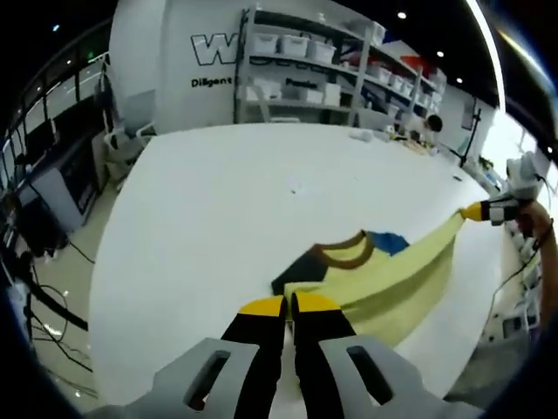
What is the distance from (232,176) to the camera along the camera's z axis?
478 mm

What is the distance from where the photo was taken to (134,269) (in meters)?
0.238

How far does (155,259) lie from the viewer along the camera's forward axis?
0.866ft

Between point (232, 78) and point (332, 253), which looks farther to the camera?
point (232, 78)

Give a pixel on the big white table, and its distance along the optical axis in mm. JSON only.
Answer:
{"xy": [219, 218], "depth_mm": 360}

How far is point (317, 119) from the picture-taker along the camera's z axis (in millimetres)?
2639

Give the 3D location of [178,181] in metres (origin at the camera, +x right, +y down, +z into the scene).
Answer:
(-0.283, -0.076, 0.443)

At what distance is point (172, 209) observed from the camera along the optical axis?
360mm

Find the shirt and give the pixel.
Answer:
(384, 280)

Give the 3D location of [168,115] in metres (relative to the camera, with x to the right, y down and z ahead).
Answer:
(-1.463, -1.197, 1.828)

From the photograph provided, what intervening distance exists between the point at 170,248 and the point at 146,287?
0.291ft

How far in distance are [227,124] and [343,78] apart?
203.4 cm

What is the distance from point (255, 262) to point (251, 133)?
627 mm

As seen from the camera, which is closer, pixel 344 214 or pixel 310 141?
pixel 344 214

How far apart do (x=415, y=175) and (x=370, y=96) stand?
3.077 meters

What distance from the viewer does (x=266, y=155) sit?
59.2 centimetres

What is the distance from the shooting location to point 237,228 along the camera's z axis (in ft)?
1.138

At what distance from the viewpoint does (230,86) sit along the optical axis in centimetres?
196.4

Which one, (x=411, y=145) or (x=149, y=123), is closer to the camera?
(x=411, y=145)
